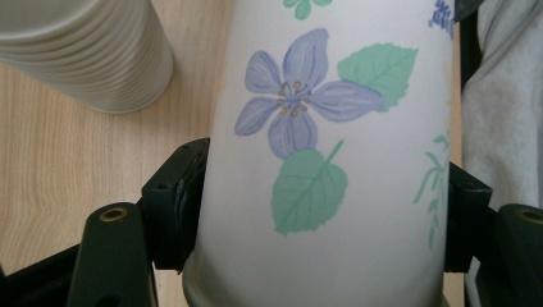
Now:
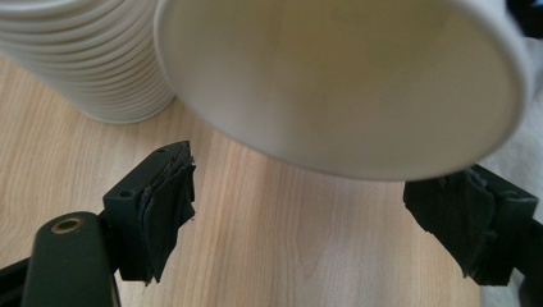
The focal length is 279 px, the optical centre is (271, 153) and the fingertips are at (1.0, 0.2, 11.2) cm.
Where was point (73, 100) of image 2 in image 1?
[78, 97]
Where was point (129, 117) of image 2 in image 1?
[132, 106]
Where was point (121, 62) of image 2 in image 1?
[117, 62]
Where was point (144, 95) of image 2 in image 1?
[142, 85]
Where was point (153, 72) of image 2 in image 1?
[148, 62]
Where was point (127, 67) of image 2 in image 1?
[124, 65]
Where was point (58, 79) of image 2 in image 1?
[64, 84]
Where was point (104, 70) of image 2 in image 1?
[104, 71]
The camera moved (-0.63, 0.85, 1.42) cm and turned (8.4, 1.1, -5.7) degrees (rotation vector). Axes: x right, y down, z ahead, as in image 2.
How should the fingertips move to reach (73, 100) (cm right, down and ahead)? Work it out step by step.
Match in image 1: (78, 97)
Lens distortion: small
Without the rotation = (78, 97) rotated by (-8.4, -1.1, 5.7) degrees = (79, 119)
Parallax in y = 119 - 100 = 19 px
Pixels from centre = 119 - 153 = -34 px
Depth = (focal length * move down - pixels from centre * move ahead) / parallax = (279 * 0.85 - (-34) * 1.42) / 19 = (237.15 - (-48.28)) / 19 = 285.43 / 19 = 15.0 cm
Right of the camera: about -10.8 cm
Down from the camera: about -2.9 cm
Offset = (right, down, depth) - fingertips = (-10.8, -2.9, 15.0) - (1.0, 0.2, 11.2) = (-11.8, -3.1, 3.8) cm
Between the fingers? no
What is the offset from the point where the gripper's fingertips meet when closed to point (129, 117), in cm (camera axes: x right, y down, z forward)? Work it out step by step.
Match in image 1: (132, 106)
Lens distortion: small
Without the rotation = (132, 106) rotated by (-8.4, -1.1, 5.7) degrees = (131, 133)
Parallax in y = 133 - 117 = 16 px
Pixels from centre = 133 - 153 = -20 px
Depth = (focal length * move down - pixels from centre * move ahead) / parallax = (279 * 0.85 - (-20) * 1.42) / 16 = (237.15 - (-28.4)) / 16 = 265.55 / 16 = 16.6 cm
Right of the camera = (x - centre x) * depth / focal length = (129 - 271) * 16.6 / 279 = -8.4 cm
Down from the camera = (y - centre y) * depth / focal length = (117 - 153) * 16.6 / 279 = -2.1 cm
Offset = (right, down, depth) - fingertips = (-8.4, -2.1, 16.6) - (1.0, 0.2, 11.2) = (-9.4, -2.3, 5.4) cm
Between the fingers? no
